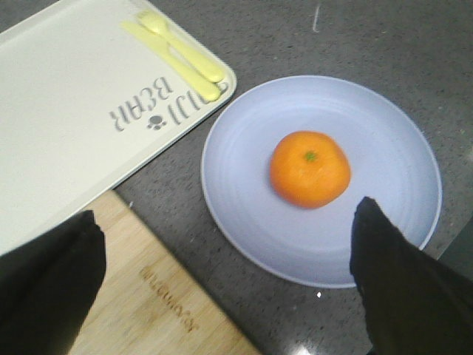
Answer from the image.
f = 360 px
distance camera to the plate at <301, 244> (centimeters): 34
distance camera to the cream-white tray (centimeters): 41
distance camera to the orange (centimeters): 31
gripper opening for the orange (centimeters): 7
